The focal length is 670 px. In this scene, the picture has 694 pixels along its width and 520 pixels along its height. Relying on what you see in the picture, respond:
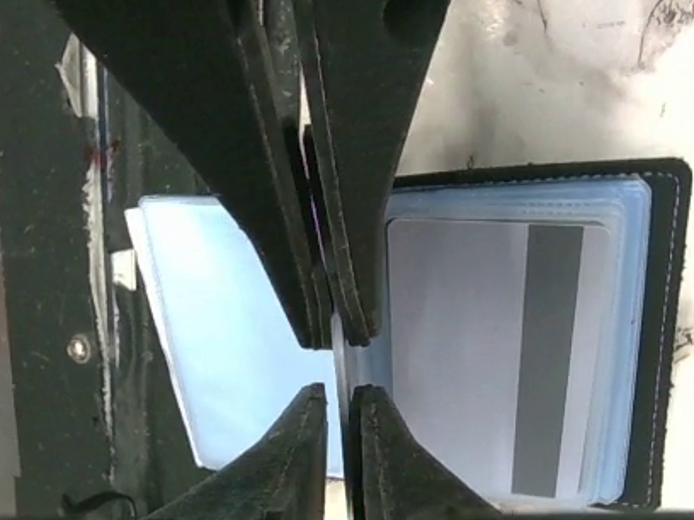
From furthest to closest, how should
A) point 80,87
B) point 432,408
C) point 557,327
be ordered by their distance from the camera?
point 80,87 → point 432,408 → point 557,327

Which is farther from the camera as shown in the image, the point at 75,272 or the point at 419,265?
the point at 75,272

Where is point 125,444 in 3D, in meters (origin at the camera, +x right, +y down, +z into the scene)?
(-0.095, 0.079, 0.281)

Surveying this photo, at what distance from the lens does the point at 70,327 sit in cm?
28.6

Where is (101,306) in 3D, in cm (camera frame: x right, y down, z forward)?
(-10.1, 2.0, 27.8)

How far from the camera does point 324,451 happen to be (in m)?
0.138

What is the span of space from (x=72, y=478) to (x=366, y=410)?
0.222 m

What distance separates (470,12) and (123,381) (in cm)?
19.5

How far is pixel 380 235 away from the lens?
112mm

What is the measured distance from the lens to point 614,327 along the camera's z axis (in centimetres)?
16.6

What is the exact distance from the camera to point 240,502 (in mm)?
83

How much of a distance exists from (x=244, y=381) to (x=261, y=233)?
0.090 meters

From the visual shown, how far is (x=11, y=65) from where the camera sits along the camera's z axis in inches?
11.27

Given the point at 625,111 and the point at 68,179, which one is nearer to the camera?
the point at 625,111

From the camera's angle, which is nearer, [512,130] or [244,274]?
[244,274]

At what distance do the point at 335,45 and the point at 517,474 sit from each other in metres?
0.145

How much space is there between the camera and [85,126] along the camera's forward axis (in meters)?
0.270

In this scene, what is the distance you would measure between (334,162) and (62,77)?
21.4cm

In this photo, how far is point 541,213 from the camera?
16.3 cm

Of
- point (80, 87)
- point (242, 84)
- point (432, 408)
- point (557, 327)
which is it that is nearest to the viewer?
point (242, 84)

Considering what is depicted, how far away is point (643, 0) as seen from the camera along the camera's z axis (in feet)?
0.589

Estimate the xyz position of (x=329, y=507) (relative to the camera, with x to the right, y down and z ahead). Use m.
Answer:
(-0.007, 0.091, 0.239)

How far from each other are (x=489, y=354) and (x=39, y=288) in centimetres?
20.6
